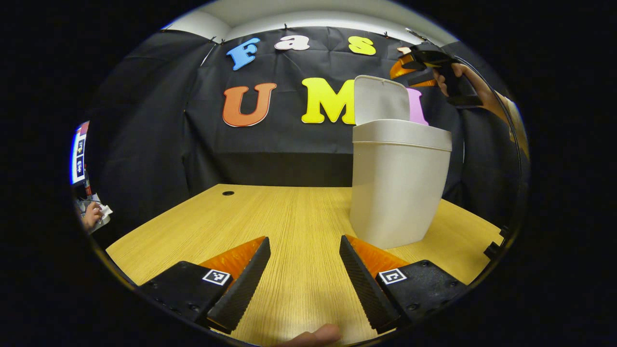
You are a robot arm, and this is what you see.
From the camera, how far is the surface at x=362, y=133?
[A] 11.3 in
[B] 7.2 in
A
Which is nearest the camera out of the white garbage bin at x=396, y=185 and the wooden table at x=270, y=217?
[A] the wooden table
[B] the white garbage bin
B
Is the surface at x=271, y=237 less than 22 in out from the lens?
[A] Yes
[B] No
A
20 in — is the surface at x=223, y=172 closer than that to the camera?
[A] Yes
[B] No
B
